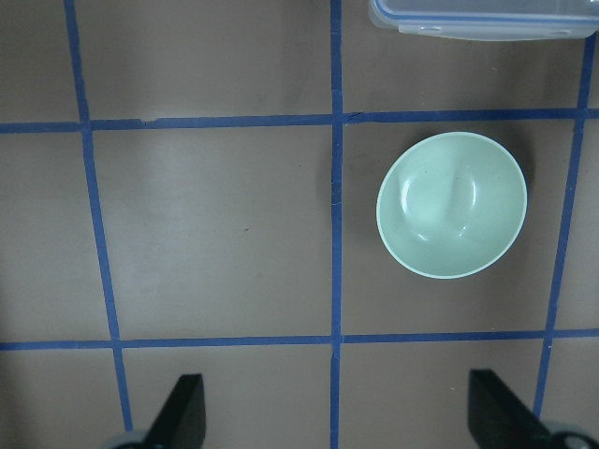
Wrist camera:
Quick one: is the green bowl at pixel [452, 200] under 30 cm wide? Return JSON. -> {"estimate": true}
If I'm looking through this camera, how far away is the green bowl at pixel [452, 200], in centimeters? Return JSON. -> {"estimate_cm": 44.2}
